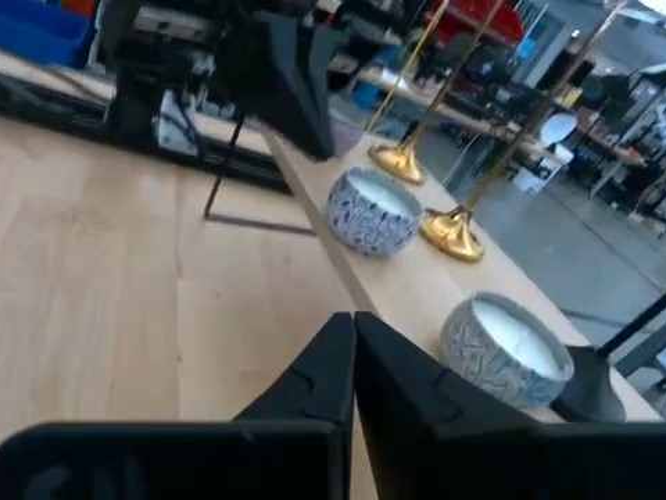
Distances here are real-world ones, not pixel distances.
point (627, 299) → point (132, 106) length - 410.7 cm
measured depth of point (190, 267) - 42.4 cm
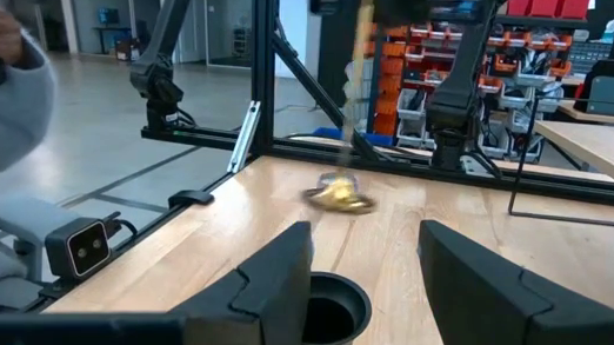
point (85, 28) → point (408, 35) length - 392.8 cm
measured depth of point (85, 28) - 441.1 cm
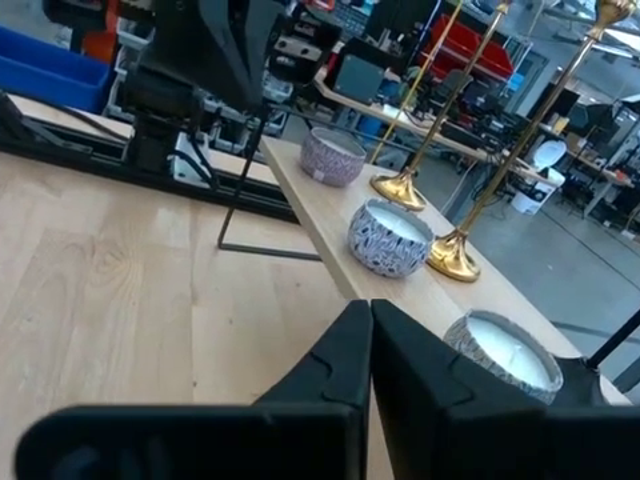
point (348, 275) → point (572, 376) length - 15.0 cm
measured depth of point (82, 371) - 31.5 cm
